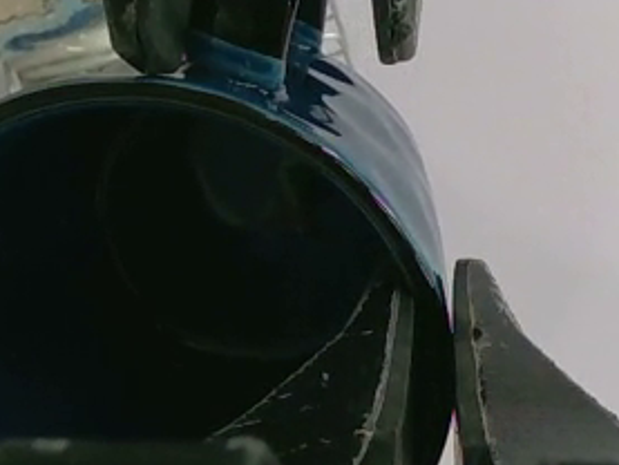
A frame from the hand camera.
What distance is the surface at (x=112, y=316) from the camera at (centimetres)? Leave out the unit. 20.2
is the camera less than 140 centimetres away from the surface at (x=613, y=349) yes
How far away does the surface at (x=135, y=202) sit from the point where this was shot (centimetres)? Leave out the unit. 20.2
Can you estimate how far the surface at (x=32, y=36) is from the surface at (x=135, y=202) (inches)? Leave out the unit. 11.6
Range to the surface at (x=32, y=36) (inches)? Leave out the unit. 18.3
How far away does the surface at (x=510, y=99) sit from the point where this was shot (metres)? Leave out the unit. 0.713
